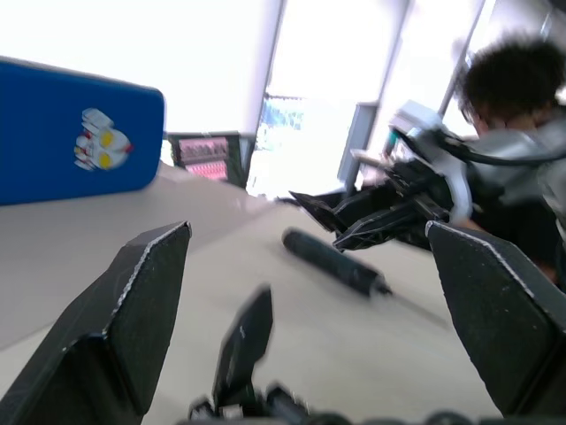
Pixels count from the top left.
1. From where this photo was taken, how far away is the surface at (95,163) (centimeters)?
56.0
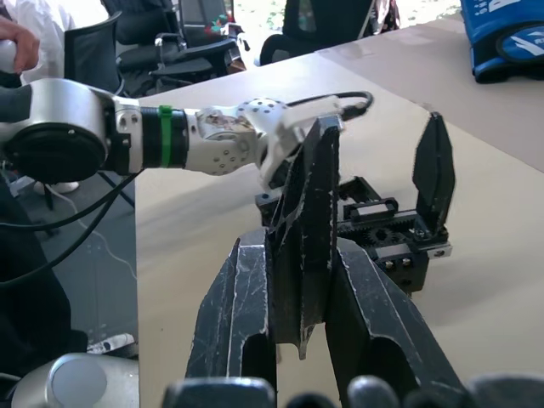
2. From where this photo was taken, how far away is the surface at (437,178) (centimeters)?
17.2
